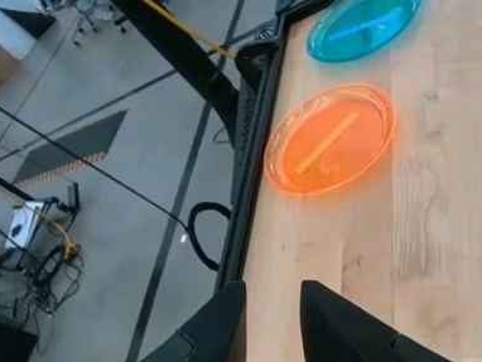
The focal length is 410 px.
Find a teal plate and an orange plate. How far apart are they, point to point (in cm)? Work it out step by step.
Teal plate: at (360, 24), depth ~ 55.2 cm
Orange plate: at (329, 140), depth ~ 47.5 cm
Difference in the image plane ~ 18.5 cm
Depth difference = 55.2 - 47.5 = 7.7 cm
Distance = sqrt(difference in the image plane**2 + depth difference**2) = sqrt(18.5**2 + 7.7**2) = 20.0 cm
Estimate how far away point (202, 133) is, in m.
2.47
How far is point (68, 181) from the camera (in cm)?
323.1
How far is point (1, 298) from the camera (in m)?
2.72
